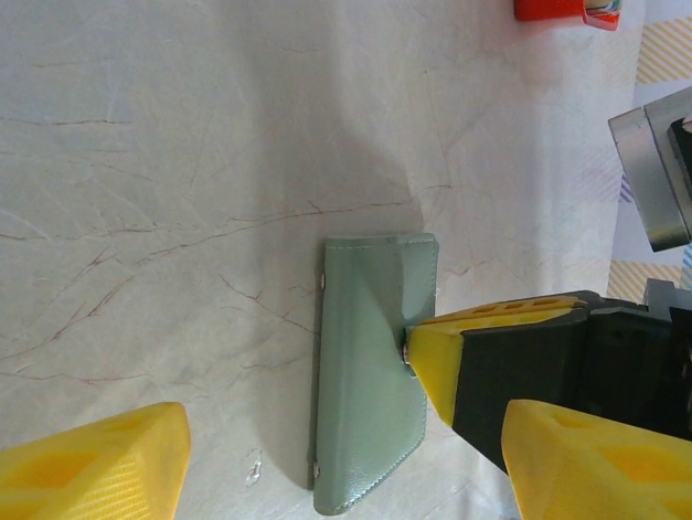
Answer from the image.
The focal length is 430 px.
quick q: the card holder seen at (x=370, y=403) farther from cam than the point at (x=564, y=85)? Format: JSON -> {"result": false}
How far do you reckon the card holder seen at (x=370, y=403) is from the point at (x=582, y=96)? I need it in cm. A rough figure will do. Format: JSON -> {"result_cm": 37}
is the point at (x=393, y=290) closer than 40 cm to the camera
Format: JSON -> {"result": true}
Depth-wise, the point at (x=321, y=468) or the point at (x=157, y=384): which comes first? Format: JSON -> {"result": "point at (x=157, y=384)"}
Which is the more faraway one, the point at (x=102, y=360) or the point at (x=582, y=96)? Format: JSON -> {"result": "point at (x=582, y=96)"}
